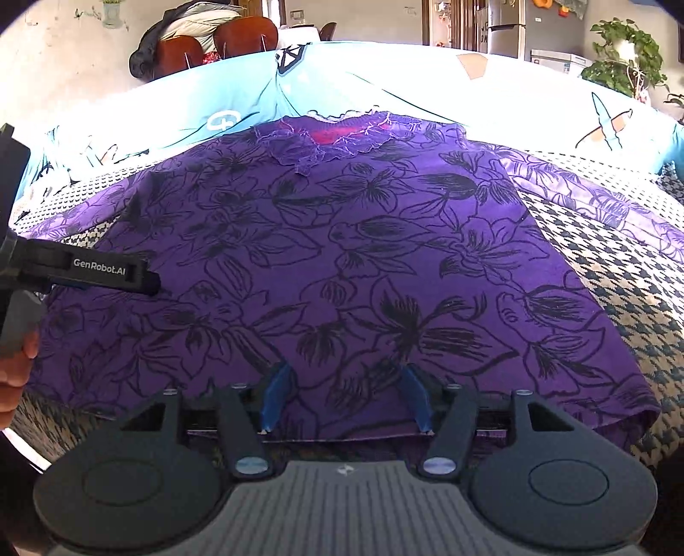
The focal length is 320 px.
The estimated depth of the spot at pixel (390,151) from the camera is 38 centimeters.
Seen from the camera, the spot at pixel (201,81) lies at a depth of 48 centimeters.
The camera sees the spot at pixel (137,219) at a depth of 33 centimeters.
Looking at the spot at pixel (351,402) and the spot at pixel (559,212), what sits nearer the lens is the spot at pixel (351,402).
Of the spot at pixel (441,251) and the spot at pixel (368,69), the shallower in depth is the spot at pixel (441,251).
